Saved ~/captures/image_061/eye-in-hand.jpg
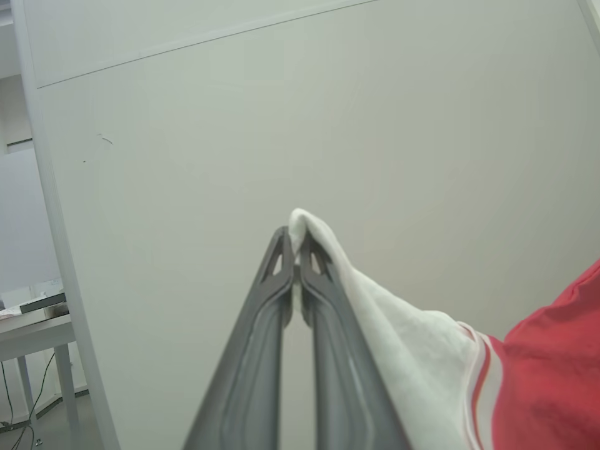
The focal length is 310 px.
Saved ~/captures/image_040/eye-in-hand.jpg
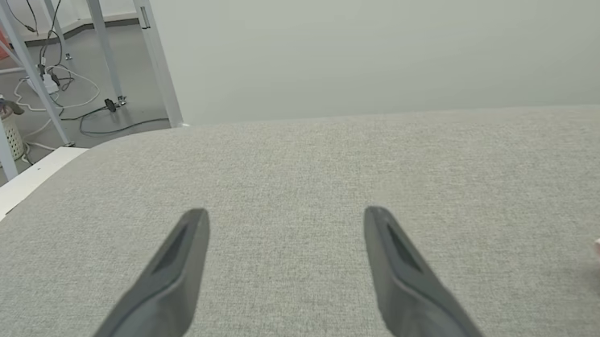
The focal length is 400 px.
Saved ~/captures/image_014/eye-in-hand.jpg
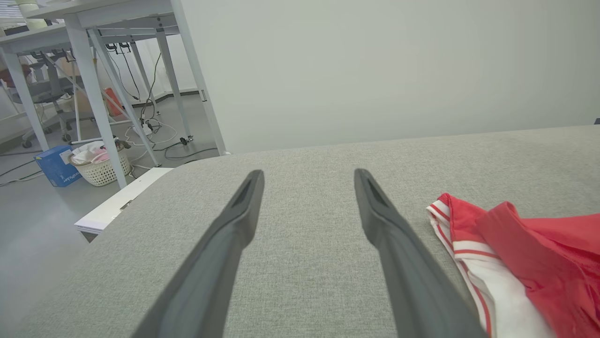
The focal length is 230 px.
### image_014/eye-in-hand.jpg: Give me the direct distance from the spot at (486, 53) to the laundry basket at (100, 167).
167.2 cm

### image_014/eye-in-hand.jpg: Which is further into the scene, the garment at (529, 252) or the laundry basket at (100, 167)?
the laundry basket

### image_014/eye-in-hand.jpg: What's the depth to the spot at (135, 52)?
224.7 cm

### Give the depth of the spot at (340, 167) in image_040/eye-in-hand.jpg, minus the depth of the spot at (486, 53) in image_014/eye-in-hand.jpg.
-21.4 cm

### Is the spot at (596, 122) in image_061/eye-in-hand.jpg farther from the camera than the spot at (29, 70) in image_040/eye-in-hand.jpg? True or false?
false

